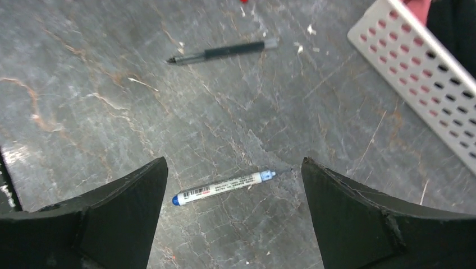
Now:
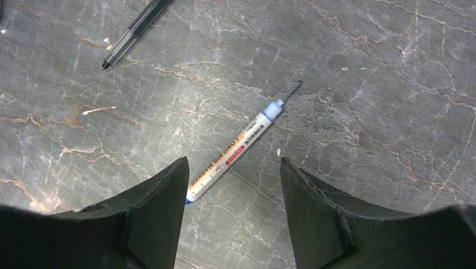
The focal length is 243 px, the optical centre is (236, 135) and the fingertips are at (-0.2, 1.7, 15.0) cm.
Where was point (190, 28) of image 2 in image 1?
[242, 77]
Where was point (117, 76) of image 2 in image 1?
[173, 71]
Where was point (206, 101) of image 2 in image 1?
[224, 128]
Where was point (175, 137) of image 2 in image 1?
[189, 138]
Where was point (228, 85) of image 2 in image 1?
[244, 127]
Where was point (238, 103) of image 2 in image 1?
[243, 142]
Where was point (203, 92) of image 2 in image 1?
[225, 121]
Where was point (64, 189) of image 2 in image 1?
[73, 121]
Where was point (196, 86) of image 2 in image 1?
[223, 114]
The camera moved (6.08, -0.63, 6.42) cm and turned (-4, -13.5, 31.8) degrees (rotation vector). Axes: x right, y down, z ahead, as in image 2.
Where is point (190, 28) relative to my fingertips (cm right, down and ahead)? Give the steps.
In image 1: (242, 77)
Lens distortion: small
Without the rotation = (242, 77) rotated by (4, 13.5, -31.8) degrees = (260, 48)
Disparity in x = 260 - 190 = 70 px
Pixels from centre = 260 - 236 = 24 px
Depth = (focal length * move right - pixels from centre * move ahead) / disparity = (243 * 6.08 - 24 * 6.42) / 70 = (1477.44 - 154.08) / 70 = 1323.36 / 70 = 18.9 cm
Right of the camera = (x - centre x) * depth / focal length = (190 - 236) * 18.9 / 243 = -3.6 cm
Down from the camera = (y - centre y) * depth / focal length = (28 - 135) * 18.9 / 243 = -8.3 cm
Offset = (right, down, depth) - fingertips = (-3.6, -8.3, 18.9) - (-0.2, 1.7, 15.0) = (-3.4, -10.0, 3.9) cm
Between the fingers? no
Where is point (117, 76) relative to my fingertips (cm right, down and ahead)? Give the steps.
In image 1: (173, 71)
Lens distortion: small
Without the rotation = (173, 71) rotated by (4, 13.5, -31.8) degrees = (201, 83)
Disparity in x = 201 - 117 = 84 px
Pixels from centre = 201 - 236 = -35 px
Depth = (focal length * move right - pixels from centre * move ahead) / disparity = (243 * 6.08 - (-35) * 6.42) / 84 = (1477.44 - (-224.7)) / 84 = 1702.14 / 84 = 20.3 cm
Right of the camera = (x - centre x) * depth / focal length = (117 - 236) * 20.3 / 243 = -9.9 cm
Down from the camera = (y - centre y) * depth / focal length = (76 - 135) * 20.3 / 243 = -4.9 cm
Offset = (right, down, depth) - fingertips = (-9.9, -4.9, 20.3) - (-0.2, 1.7, 15.0) = (-9.7, -6.6, 5.3) cm
Between the fingers? no
